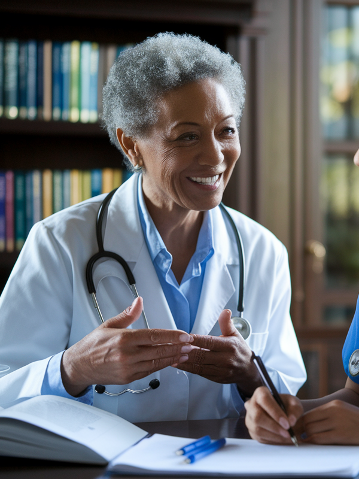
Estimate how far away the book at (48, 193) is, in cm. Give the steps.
Opposite edges: (47, 169), (47, 216)
Real span ~ 18.9 cm
Apparent span = 216 - 169 = 47 px
Focal length ~ 590 px
Distance = focal length * real span / apparent span = 590 * 18.9 / 47 = 237.3 cm
